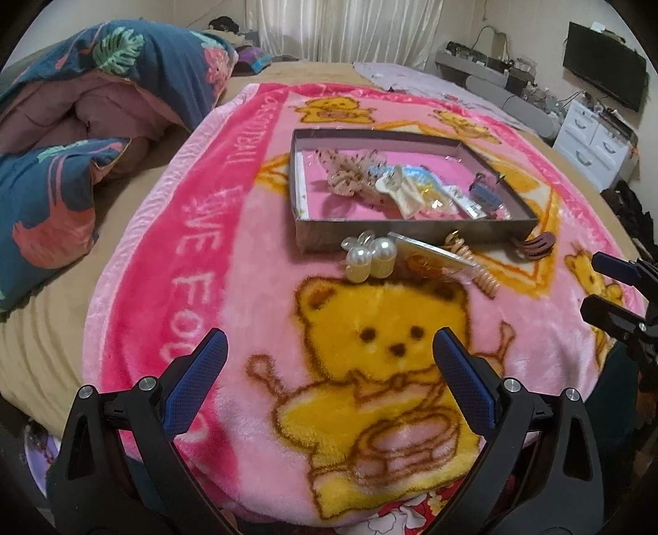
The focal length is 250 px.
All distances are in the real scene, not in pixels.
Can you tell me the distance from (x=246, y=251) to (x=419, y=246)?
0.155m

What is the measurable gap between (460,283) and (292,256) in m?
0.160

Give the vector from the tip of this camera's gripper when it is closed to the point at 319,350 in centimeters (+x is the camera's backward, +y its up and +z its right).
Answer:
(-4.1, -2.7, -0.6)

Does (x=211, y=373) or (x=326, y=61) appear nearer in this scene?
(x=211, y=373)

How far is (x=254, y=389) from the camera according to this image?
6.01 inches

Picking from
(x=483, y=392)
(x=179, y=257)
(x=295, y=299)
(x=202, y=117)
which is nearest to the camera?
(x=483, y=392)

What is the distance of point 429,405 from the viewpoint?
150 millimetres

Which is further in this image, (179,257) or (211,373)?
(179,257)

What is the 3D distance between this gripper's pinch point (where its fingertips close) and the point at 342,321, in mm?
58

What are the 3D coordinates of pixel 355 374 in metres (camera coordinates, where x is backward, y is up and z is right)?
(-0.160, -0.076, 0.019)

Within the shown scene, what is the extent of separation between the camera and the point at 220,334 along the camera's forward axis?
103mm

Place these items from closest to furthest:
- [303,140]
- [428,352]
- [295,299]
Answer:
[428,352]
[295,299]
[303,140]

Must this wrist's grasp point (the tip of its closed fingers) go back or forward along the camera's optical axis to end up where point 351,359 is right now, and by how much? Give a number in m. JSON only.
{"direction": "forward", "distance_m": 0.037}

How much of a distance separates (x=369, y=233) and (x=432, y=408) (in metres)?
0.151

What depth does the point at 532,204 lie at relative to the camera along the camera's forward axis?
338 millimetres

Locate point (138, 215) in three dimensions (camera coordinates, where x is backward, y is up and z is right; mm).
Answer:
(-251, 59, -240)

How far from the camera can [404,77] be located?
1.061 metres

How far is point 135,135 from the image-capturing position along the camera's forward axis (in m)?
0.336

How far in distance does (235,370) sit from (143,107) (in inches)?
18.69

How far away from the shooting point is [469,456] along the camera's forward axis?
0.132 meters

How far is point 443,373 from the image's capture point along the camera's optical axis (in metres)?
0.096

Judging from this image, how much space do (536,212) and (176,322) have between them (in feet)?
1.728

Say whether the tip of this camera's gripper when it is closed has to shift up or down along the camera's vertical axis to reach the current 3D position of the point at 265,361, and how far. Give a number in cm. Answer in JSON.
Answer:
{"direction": "down", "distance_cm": 3.4}

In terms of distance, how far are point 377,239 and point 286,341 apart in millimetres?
108

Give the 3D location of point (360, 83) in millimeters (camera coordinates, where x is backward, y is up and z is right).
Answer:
(-823, 713, 130)

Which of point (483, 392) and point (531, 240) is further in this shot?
point (531, 240)

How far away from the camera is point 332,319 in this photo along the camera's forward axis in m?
0.188
